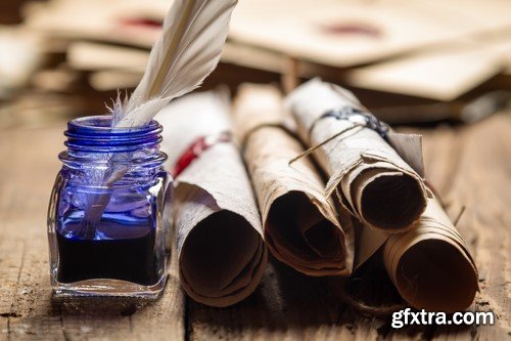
Does the brown paper scroll near (212, 205) measure less than 6 centimeters from side to side? Yes.
What is the length of the ink bottle neck near (111, 143) at its widest or tallest, whichever is longer (centimetres)? Round it. It measures roughly 3 centimeters.
dist the stack of scroll near (303, 197) to the brown paper scroll near (212, 205) (centimetres)? Round it. That's roughly 4 centimeters.
